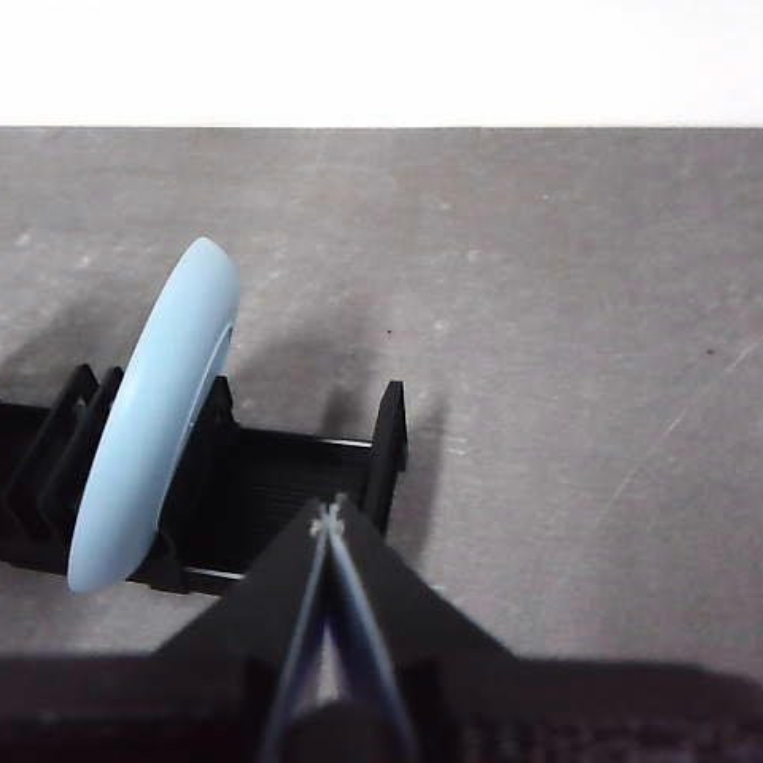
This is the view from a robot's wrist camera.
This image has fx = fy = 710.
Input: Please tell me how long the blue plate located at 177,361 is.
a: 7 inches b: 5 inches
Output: a: 7 inches
